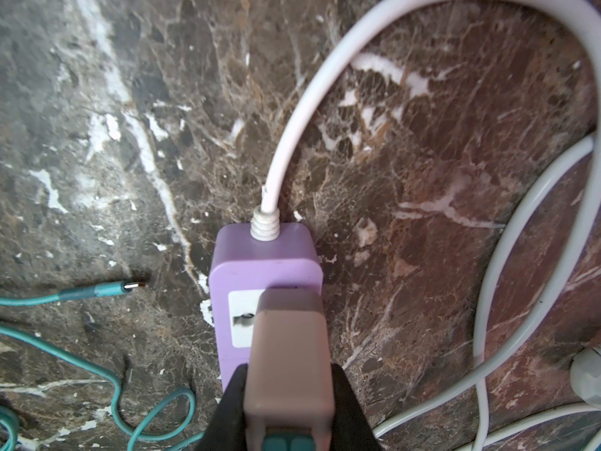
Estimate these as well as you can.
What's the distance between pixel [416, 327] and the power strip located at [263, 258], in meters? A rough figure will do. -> 0.14 m
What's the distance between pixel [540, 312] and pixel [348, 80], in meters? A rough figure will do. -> 0.17 m
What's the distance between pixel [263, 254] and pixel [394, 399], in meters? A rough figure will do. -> 0.20 m
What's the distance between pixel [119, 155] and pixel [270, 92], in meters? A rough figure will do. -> 0.07 m
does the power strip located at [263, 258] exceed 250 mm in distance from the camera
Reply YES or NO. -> NO
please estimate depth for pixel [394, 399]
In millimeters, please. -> 221 mm
